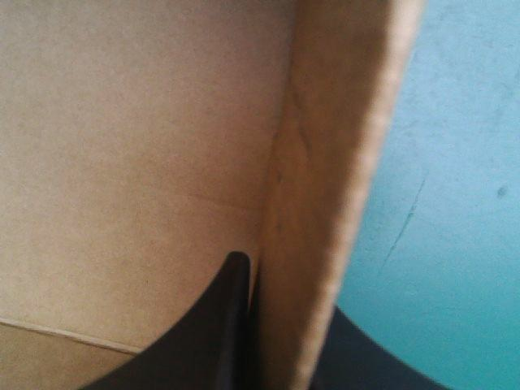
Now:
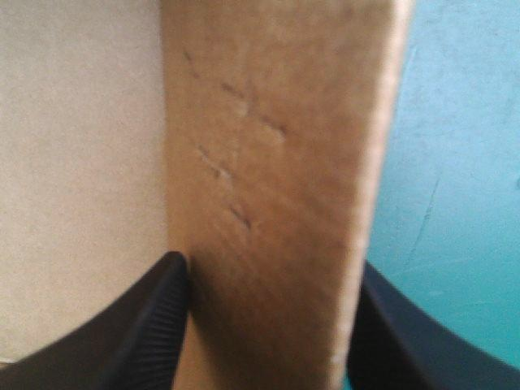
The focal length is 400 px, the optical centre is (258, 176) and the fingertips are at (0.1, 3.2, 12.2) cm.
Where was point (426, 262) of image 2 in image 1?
[405, 259]
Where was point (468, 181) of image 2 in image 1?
[452, 184]
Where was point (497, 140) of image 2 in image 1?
[483, 148]
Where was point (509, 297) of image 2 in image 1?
[481, 304]
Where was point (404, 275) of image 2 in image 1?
[383, 271]
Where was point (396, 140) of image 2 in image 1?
[389, 137]
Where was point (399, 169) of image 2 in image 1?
[389, 165]
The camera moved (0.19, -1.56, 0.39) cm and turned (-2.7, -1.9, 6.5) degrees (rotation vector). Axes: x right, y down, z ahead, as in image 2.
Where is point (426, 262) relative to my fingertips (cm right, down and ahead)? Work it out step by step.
Match in image 1: (405, 259)
Lens distortion: small
With the camera's turn undone = (405, 259) rotated by (2.7, 1.9, -6.5) degrees = (427, 223)
Shift in y = 223 - 262 = -39 px
Pixels from centre = 223 - 176 = 47 px
Depth = (focal length * move down - pixels from centre * move ahead) / shift = (400 * (-1.56) - 47 * 0.39) / (-39) = (-624 - 18.33) / (-39) = -642.33 / (-39) = 16.5 cm
Right of the camera = (x - centre x) * depth / focal length = (426 - 258) * 16.5 / 400 = 6.9 cm
Down from the camera = (y - centre y) * depth / focal length = (262 - 176) * 16.5 / 400 = 3.5 cm
From the fingertips = (right, down, depth) - fingertips = (6.9, 3.5, 16.5) - (0.1, 3.2, 12.2) = (6.8, 0.3, 4.3) cm
Between the fingers? no
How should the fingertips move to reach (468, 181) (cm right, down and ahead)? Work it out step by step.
Match in image 1: (452, 184)
Lens distortion: small
With the camera's turn undone = (452, 184) rotated by (2.7, 1.9, -6.5) degrees = (468, 142)
Shift in y = 142 - 181 = -39 px
Pixels from centre = 142 - 176 = -34 px
Depth = (focal length * move down - pixels from centre * move ahead) / shift = (400 * (-1.56) - (-34) * 0.39) / (-39) = (-624 - (-13.26)) / (-39) = -610.74 / (-39) = 15.7 cm
Right of the camera = (x - centre x) * depth / focal length = (468 - 258) * 15.7 / 400 = 8.2 cm
Down from the camera = (y - centre y) * depth / focal length = (181 - 176) * 15.7 / 400 = 0.2 cm
From the fingertips = (right, down, depth) - fingertips = (8.2, 0.2, 15.7) - (0.1, 3.2, 12.2) = (8.1, -3.0, 3.5) cm
Between the fingers? no
